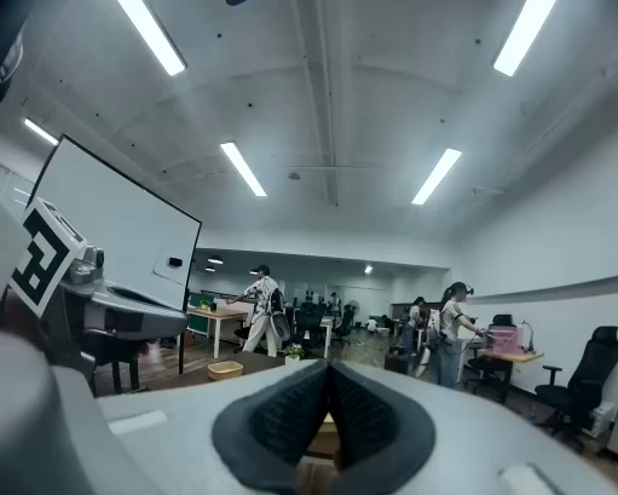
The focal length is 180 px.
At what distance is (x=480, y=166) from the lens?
6.449ft

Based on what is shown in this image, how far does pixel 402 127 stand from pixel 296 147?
1625 mm

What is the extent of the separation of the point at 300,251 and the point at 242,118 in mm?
2632

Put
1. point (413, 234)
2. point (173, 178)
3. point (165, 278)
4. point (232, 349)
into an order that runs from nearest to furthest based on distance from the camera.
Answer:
point (165, 278)
point (232, 349)
point (413, 234)
point (173, 178)

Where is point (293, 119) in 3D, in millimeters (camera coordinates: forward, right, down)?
(2391, -258, -1827)

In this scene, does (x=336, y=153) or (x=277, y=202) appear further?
(x=277, y=202)

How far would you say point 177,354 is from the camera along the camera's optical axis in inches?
95.62

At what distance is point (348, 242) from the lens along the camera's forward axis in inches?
149.17

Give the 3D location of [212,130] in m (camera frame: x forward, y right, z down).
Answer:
(2.733, -1.646, -1.992)

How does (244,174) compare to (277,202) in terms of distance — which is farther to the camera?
(277,202)

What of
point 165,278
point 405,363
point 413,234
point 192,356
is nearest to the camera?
point 405,363

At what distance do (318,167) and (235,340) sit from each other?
12.171ft

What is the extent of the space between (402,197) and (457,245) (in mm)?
1603

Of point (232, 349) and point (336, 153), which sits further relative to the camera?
point (232, 349)

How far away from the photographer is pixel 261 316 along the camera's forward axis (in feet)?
8.967

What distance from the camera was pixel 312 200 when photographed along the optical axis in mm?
4234

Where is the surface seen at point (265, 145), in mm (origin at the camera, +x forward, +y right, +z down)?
(2972, -761, -1736)

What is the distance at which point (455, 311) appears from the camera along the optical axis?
1565 millimetres

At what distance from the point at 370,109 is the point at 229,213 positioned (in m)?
3.832

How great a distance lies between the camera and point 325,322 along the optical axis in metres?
3.637

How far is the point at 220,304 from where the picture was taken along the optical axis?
12.547 feet

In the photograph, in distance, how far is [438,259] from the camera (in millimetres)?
3303

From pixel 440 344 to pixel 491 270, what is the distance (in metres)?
1.802
